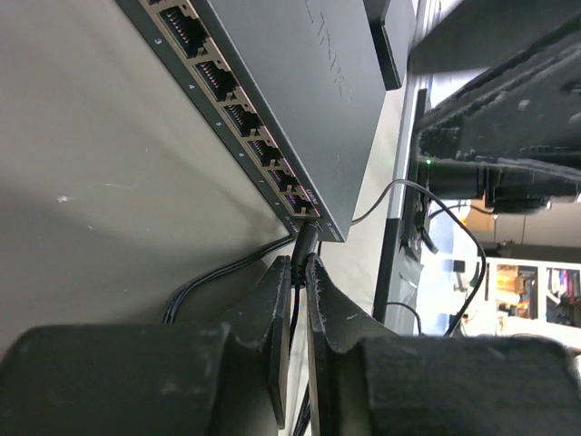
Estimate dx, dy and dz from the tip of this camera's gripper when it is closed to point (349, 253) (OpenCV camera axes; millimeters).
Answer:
(36, 5, 90)

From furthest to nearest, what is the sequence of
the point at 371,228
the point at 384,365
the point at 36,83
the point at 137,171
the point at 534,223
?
1. the point at 534,223
2. the point at 371,228
3. the point at 137,171
4. the point at 36,83
5. the point at 384,365

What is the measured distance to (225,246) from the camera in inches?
4.96

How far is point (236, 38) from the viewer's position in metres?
0.089

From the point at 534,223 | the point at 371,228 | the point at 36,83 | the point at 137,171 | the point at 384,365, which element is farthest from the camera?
the point at 534,223

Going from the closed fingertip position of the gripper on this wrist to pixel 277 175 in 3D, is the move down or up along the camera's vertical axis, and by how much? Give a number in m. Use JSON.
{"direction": "up", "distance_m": 0.035}

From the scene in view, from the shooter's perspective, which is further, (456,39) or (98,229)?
(456,39)

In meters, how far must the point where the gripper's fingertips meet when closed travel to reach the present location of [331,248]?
0.065

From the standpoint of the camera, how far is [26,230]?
0.235 feet

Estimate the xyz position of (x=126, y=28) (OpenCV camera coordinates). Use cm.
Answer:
(-4.3, -4.8, 8.9)

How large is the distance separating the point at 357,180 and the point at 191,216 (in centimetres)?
8.3

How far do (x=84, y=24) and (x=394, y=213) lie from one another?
1.005 ft

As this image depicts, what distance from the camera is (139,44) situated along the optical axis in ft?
0.304

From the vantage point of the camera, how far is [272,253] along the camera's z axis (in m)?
0.154

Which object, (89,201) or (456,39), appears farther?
(456,39)

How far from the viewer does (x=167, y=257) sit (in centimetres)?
10.3

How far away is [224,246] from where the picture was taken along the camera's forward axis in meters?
0.126

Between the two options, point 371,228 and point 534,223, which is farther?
point 534,223

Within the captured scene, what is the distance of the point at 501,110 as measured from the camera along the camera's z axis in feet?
0.269

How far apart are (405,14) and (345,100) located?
11.7 cm

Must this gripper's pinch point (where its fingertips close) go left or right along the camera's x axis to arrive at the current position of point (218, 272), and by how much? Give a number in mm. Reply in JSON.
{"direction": "left", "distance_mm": 27}

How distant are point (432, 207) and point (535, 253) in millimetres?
4033

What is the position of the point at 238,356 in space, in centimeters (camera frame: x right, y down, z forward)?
(-0.7, 1.7, 4.2)

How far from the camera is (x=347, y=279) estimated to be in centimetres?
23.6

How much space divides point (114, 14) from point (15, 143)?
0.041 meters

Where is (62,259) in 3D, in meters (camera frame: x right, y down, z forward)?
(-0.052, 0.009, 0.078)

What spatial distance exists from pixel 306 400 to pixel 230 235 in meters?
0.112
